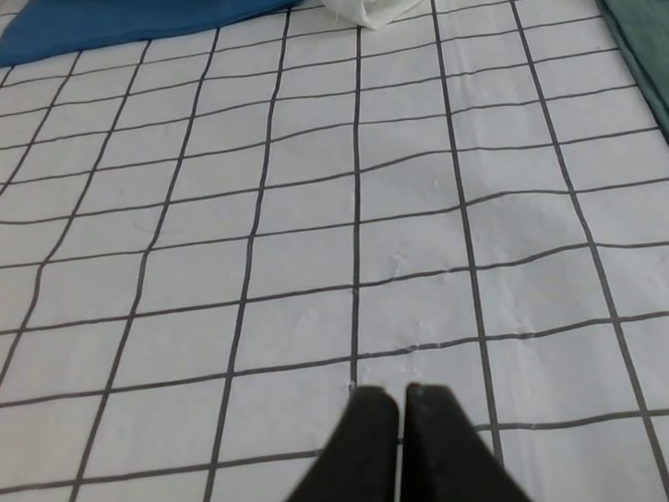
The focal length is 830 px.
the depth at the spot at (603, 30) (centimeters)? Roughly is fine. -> 45 cm
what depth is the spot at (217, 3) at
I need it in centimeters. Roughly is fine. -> 56 cm
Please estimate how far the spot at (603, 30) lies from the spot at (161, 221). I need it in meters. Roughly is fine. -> 0.26 m
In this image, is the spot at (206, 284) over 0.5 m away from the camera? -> no
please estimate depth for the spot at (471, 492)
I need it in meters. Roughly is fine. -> 0.08 m
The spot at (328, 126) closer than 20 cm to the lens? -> no
